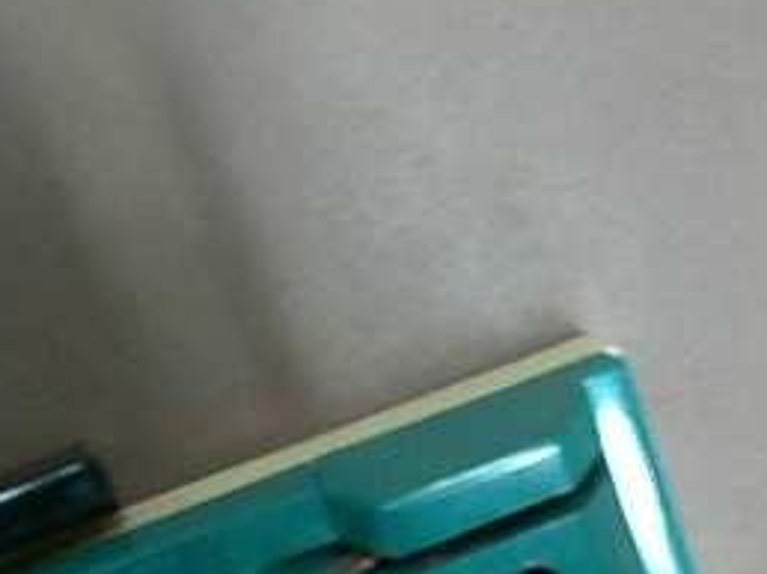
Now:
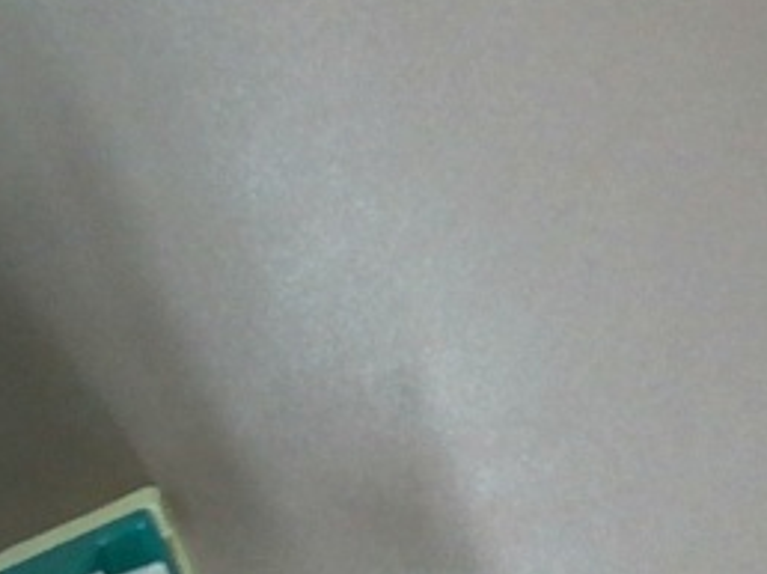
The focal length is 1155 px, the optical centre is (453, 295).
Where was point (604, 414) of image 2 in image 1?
out of view
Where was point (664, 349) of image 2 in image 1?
out of view
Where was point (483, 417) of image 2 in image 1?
out of view
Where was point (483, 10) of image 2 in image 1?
out of view
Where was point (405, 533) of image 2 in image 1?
out of view
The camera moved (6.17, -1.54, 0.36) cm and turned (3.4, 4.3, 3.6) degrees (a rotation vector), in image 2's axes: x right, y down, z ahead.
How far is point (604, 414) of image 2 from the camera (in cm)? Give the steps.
In image 1: out of view, so can't triangulate
Depth by eye ≈ 22.3 cm
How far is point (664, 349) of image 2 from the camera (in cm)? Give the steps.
In image 1: out of view, so can't triangulate
Depth by eye ≈ 22.6 cm
